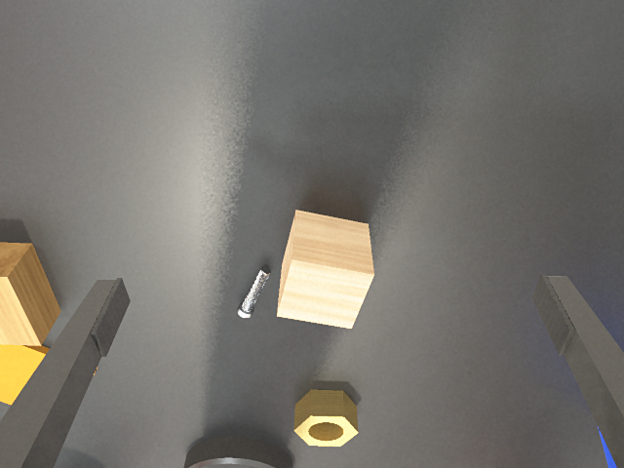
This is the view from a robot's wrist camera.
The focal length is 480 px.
Q: Compute the depth of the nut located at x=326, y=410 in camera coordinates. Report lengths in cm. Format: JSON
A: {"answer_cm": 32.2}
Q: In this picture, how far from the camera is the spot at pixel x=130, y=376 (cm)? Format: JSON
A: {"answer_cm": 33.0}
Q: Find the depth of the cube located at x=325, y=270. Report lengths in cm. Format: JSON
A: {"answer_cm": 21.3}
Q: So how far away from us is the bolt located at x=253, y=293 in this picture (cm)? Format: JSON
A: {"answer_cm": 26.7}
Q: Give me the range from the camera to the spot at pixel x=578, y=272. Report lengths in cm. Format: JSON
A: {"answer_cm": 26.2}
Q: How far off is the spot at pixel x=191, y=435 from whoever took this picture (cm)? Format: JSON
A: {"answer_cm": 37.6}
